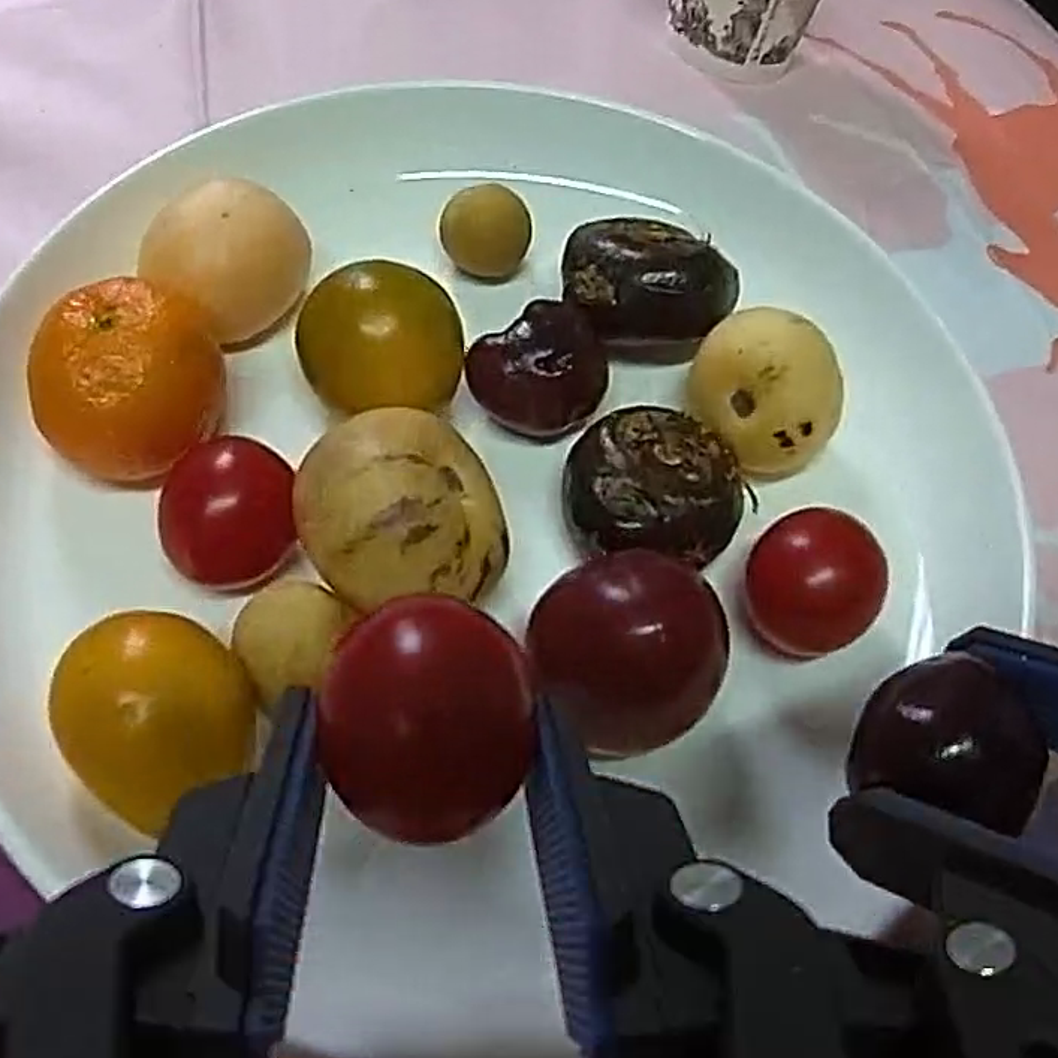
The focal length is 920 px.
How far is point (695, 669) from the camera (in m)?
0.162
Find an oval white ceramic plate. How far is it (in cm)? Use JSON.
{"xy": [424, 968], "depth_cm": 14.9}
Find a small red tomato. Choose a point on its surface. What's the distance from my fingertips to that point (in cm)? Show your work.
Where the fingertips would meet: at (417, 715), depth ≈ 13.1 cm
Small red tomato: at (225, 517), depth ≈ 18.2 cm
Ahead = object depth - fingertip depth = 18.2 - 13.1 = 5.1 cm
Right of the fingertips ≈ -3.9 cm
Down from the fingertips ≈ -2.6 cm
Distance = √(ahead² + right² + down²) = √(5.1² + (-3.9)² + (-2.6)²) = 6.9 cm
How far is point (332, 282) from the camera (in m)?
0.205
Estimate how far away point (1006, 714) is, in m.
0.107
